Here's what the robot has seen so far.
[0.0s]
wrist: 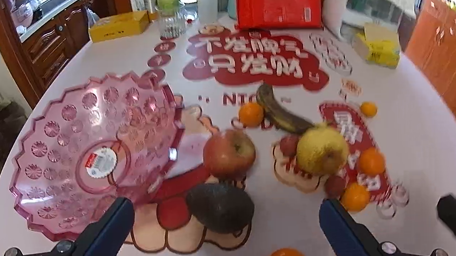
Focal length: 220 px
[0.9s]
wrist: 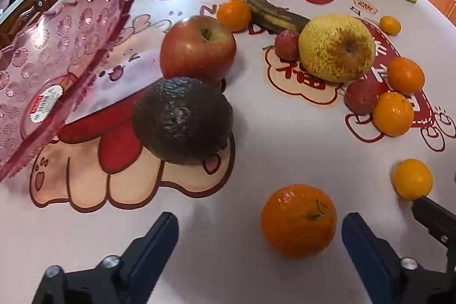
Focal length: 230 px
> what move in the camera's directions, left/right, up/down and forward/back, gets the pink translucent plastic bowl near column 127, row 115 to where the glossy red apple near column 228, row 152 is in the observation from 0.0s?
163 mm right, then 53 mm down, then 78 mm back.
